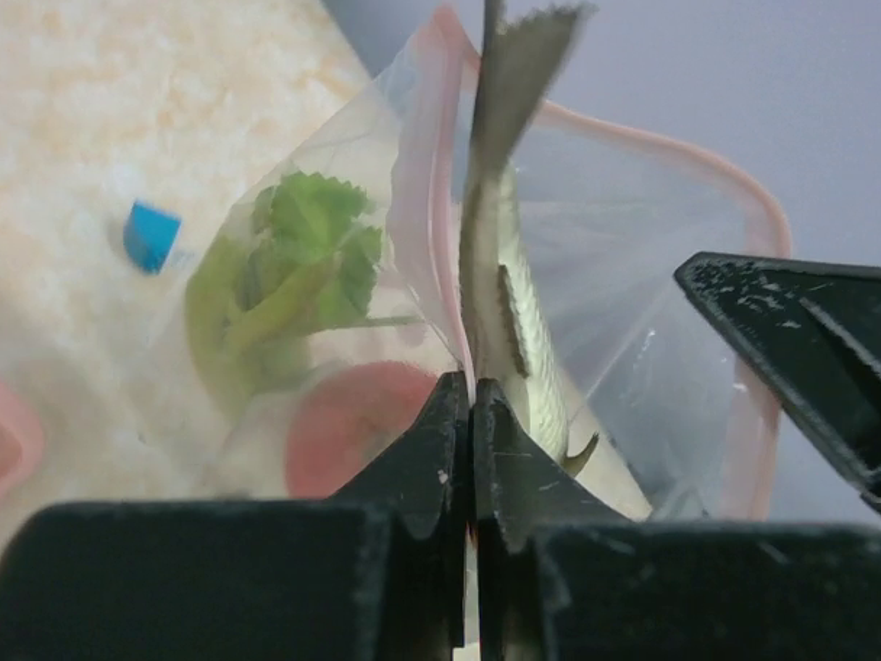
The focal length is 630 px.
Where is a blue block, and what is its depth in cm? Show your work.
Pixel: (149, 232)
Edges: (137, 265), (158, 211)
Span in the image = √((158 − 137)² + (265 − 211)²) = 58 px
True span ≈ 4.0 cm
Distance = focal length × true span / span in the image = 630 × 4.0 / 58 = 43.4 cm
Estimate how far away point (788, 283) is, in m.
0.185
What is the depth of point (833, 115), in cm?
48.1
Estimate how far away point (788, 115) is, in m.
0.500
